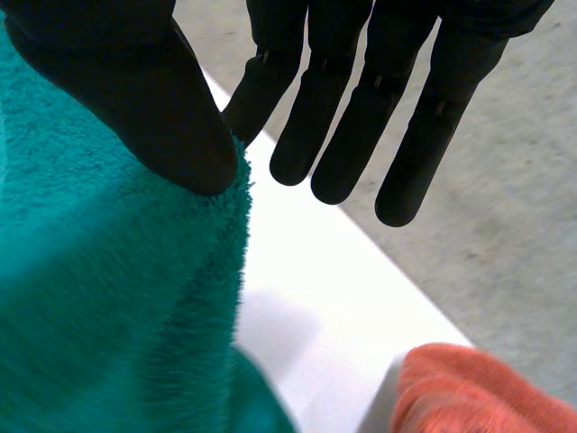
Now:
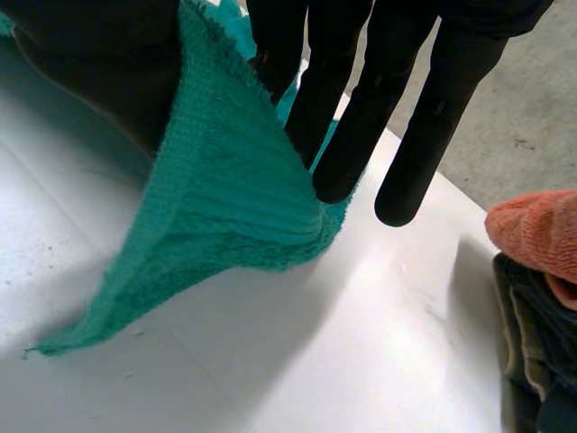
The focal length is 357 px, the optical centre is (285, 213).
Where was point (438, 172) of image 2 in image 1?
[400, 271]
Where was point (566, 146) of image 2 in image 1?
[510, 266]
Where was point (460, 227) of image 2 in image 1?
[397, 347]
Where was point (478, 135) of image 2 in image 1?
[435, 244]
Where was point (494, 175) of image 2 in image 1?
[449, 281]
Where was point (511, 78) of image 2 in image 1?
[464, 200]
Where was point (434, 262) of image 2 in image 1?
[351, 397]
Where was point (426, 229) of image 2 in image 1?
[357, 357]
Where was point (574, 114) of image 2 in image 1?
[516, 239]
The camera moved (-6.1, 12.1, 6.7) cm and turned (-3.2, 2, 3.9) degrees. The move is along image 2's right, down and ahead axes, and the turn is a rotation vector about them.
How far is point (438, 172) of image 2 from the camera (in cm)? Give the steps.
In image 1: (400, 271)
Lens distortion: small
With the camera's turn undone = (400, 271) rotated by (3.2, -2, -3.9) degrees = (389, 243)
Shift in y = 243 - 172 = 71 px
Pixels from centre = 243 - 213 = 30 px
Depth = (focal length * move down - pixels from centre * move ahead) / shift = (357 * 12.1 - 30 * 6.7) / 71 = (4319.7 - 201) / 71 = 4118.7 / 71 = 58.0 cm
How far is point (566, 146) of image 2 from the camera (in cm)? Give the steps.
In image 1: (510, 266)
Lens distortion: small
With the camera's turn undone = (510, 266) rotated by (3.2, -2, -3.9) degrees = (494, 230)
Shift in y = 230 - 146 = 84 px
Pixels from centre = 230 - 213 = 17 px
Depth = (focal length * move down - pixels from centre * move ahead) / shift = (357 * 12.1 - 17 * 6.7) / 84 = (4319.7 - 113.9) / 84 = 4205.8 / 84 = 50.1 cm
